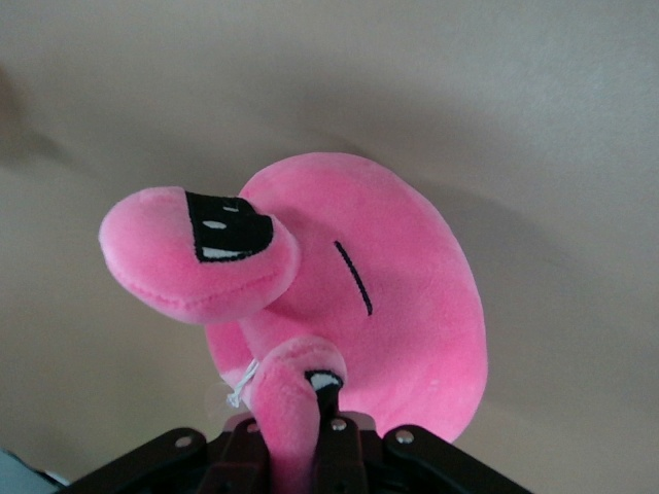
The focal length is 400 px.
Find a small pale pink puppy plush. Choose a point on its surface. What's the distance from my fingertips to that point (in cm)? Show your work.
Where the fingertips would meet: at (305, 393), depth ~ 16.4 cm
Small pale pink puppy plush: at (325, 278), depth ~ 16.1 cm
Forward = object depth - fingertip depth = 16.1 - 16.4 = -0.3 cm
Right of the fingertips ~ 0.8 cm
Down from the fingertips ~ -4.8 cm
Total distance = sqrt(forward**2 + right**2 + down**2) = sqrt((-0.3)**2 + 0.8**2 + (-4.8)**2) = 4.9 cm
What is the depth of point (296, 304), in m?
0.15
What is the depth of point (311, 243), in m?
0.17
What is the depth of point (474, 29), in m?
0.28
